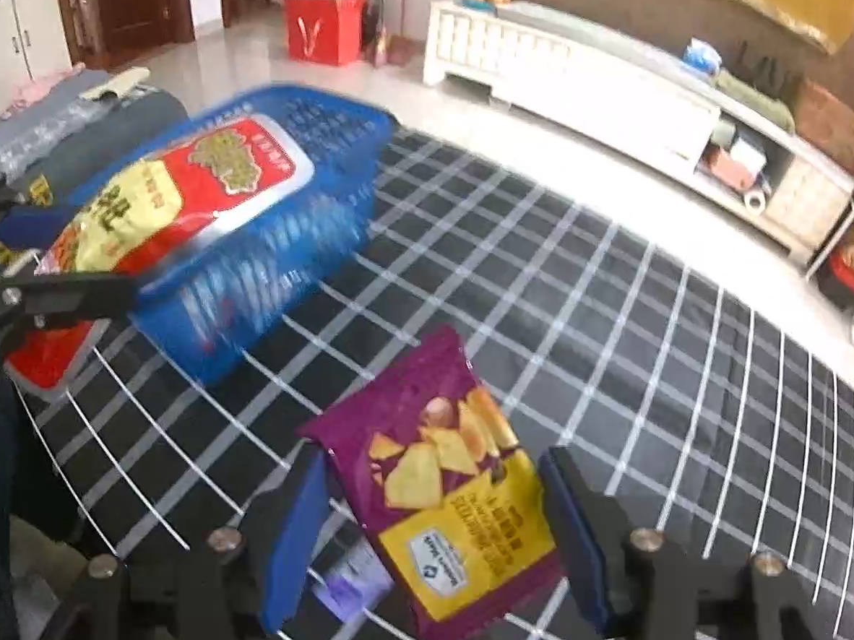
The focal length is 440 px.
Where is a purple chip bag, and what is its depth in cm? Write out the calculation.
Pixel: (448, 492)
Endpoints: (364, 534), (520, 445)
Apparent size = √((520 - 364)² + (534 - 445)²) = 180 px
Physical size ≈ 4.7 cm
Depth = focal length · physical size / apparent size = 440 · 4.7 / 180 = 11.5 cm
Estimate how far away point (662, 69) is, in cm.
111.9
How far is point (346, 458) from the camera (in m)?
0.111
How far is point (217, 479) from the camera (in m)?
0.271
